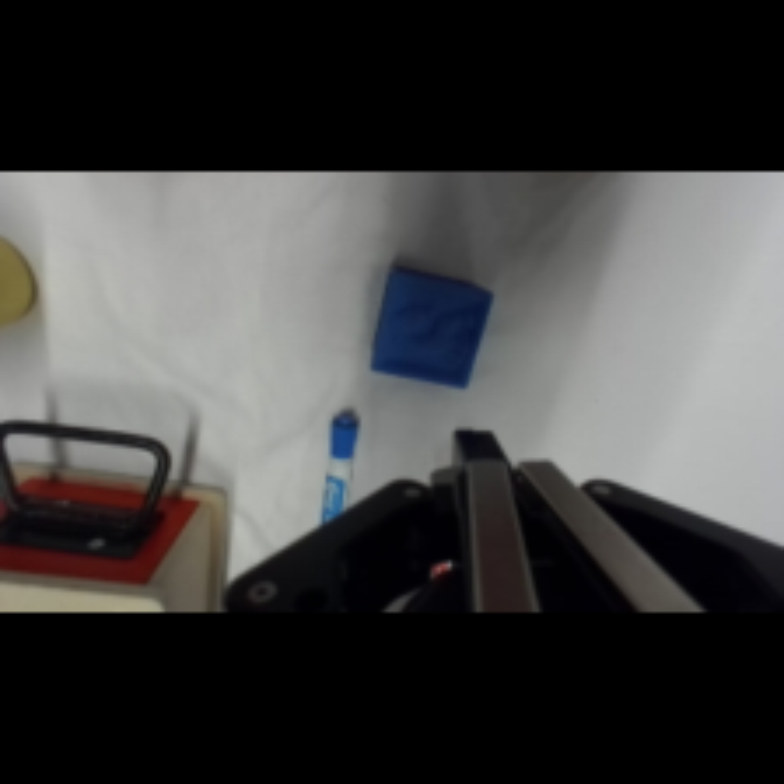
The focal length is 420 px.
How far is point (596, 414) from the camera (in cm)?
29.4
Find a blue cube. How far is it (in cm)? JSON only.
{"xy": [432, 327], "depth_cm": 22.2}
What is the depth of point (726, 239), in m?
0.26
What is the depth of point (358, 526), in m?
0.10
